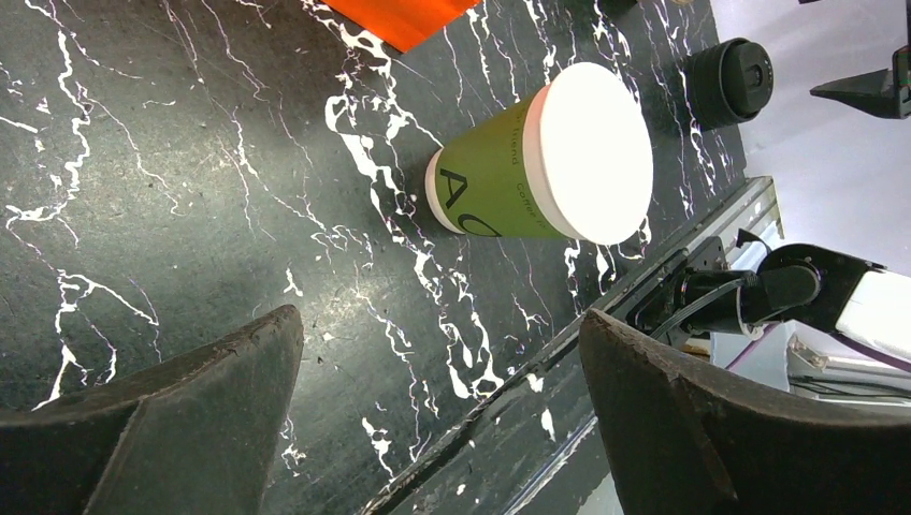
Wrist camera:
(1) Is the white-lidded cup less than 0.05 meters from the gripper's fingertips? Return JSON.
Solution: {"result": false}
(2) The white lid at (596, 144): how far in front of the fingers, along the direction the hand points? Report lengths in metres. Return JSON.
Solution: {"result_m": 0.101}
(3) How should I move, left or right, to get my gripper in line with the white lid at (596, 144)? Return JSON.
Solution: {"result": "right"}
